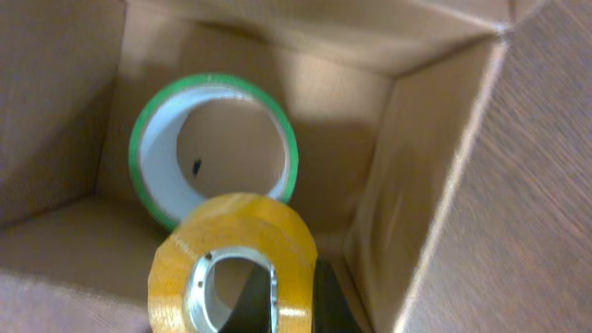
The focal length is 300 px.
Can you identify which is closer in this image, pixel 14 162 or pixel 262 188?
pixel 14 162

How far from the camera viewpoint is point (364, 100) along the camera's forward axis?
0.21m

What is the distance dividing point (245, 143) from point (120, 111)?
0.09 meters

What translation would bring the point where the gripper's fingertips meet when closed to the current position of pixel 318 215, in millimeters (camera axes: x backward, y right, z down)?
(-122, 18, 2)

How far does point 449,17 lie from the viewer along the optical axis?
11.4 cm

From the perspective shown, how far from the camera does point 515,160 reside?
0.21 metres

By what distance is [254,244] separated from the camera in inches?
3.36

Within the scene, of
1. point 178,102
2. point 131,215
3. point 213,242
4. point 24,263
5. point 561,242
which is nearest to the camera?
point 213,242

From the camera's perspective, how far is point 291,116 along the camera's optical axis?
0.680ft

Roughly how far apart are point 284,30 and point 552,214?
23.5cm

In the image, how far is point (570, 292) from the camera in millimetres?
230

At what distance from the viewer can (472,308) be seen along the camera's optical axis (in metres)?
0.23

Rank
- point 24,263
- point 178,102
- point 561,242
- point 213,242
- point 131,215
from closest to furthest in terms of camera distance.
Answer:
point 213,242
point 24,263
point 178,102
point 131,215
point 561,242

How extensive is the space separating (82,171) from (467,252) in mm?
277

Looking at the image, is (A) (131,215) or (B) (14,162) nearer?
(B) (14,162)

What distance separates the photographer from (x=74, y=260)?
143mm

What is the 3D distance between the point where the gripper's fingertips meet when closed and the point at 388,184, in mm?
102

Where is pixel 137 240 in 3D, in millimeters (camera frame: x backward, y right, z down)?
(-175, -92, 44)

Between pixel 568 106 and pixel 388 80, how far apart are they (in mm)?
130

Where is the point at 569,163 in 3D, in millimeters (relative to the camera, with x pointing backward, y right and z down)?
(-216, 200, -2)

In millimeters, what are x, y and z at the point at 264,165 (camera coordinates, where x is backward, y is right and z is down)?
(-212, -21, 0)

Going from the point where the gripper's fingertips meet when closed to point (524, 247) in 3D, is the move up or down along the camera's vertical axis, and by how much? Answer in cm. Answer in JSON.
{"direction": "down", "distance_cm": 2.7}

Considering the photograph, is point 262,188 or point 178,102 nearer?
point 178,102

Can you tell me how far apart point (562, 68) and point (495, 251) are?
0.450ft

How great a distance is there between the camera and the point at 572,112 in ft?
0.69

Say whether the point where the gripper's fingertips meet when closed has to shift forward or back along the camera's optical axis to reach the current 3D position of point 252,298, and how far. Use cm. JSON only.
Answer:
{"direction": "back", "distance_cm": 2.7}

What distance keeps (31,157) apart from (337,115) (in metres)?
0.18
